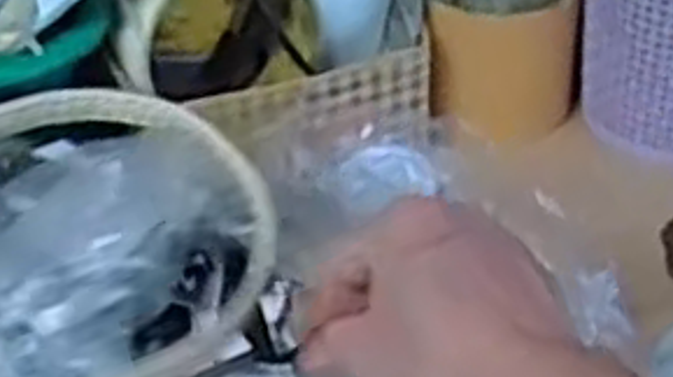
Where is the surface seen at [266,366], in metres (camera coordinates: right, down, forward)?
(-0.026, 0.066, 0.535)

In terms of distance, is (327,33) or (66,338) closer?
(66,338)

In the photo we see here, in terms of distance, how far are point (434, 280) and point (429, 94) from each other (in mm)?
173

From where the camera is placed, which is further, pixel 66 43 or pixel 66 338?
pixel 66 43

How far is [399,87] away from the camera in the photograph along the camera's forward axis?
60.4 centimetres

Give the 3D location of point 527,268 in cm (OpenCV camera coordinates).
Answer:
(6.5, 2.7, 47.9)

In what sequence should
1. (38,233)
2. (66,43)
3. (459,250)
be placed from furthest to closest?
1. (66,43)
2. (38,233)
3. (459,250)

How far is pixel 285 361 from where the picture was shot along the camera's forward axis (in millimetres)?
540

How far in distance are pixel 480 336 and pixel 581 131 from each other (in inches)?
9.08

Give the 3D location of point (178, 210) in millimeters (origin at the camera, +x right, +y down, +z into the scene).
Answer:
(-57, 8, 521)

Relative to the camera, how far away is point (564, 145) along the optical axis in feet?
2.123

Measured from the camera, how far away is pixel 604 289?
20.68 inches

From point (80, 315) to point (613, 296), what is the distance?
0.635 ft

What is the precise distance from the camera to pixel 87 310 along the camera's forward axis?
505mm

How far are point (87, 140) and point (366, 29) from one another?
0.431ft

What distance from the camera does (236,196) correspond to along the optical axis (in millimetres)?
538

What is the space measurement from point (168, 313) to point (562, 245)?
0.149m

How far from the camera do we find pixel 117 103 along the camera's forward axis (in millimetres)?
570

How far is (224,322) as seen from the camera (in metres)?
0.533

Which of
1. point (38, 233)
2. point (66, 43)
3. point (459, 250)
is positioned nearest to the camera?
point (459, 250)

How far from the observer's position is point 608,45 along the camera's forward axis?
0.616 metres

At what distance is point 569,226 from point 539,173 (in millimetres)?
109
